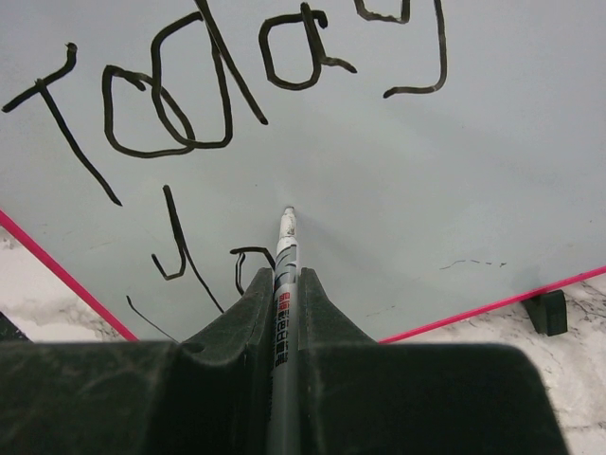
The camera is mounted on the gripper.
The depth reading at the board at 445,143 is 18.2 cm.
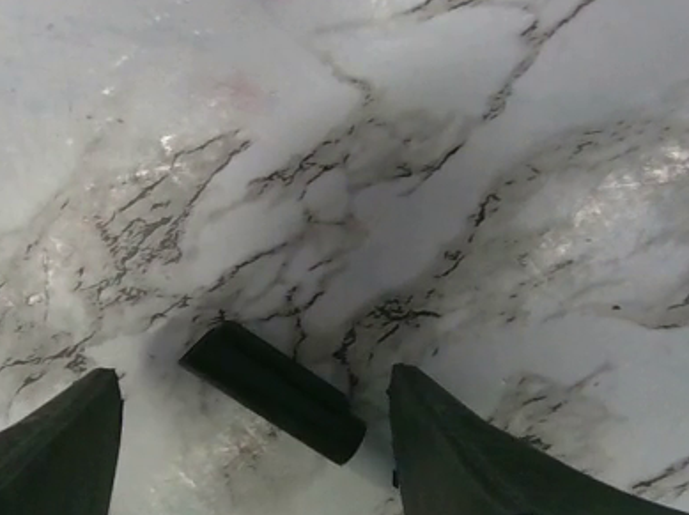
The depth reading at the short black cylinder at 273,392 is 14.8 cm.
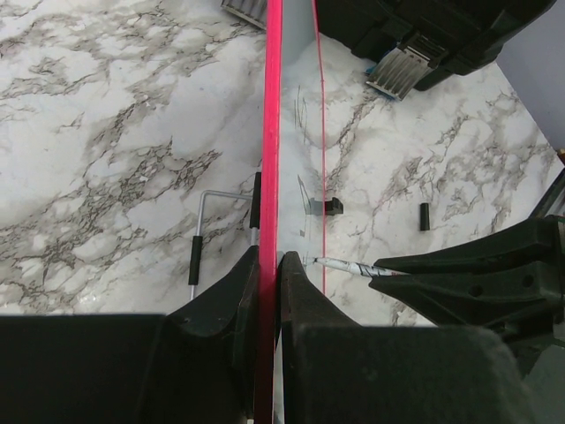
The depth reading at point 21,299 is 30.9 cm.
